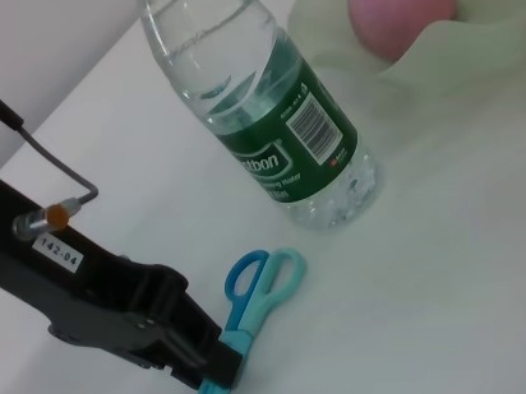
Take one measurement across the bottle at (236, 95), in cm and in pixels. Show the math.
Actual size ≈ 5.7 cm
Endpoints: (201, 121), (298, 51)
Size in pixels = √((298 - 201)² + (121 - 51)²) = 120 px
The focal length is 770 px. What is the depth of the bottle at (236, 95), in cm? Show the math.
Depth = focal length · actual size / size in pixels = 770 · 5.7 / 120 = 36.6 cm
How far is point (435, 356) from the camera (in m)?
0.33
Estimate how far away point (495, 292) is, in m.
0.33
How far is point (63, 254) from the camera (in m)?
0.31
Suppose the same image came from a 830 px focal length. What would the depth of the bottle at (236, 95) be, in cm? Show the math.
Depth = focal length · actual size / size in pixels = 830 · 5.7 / 120 = 39.4 cm
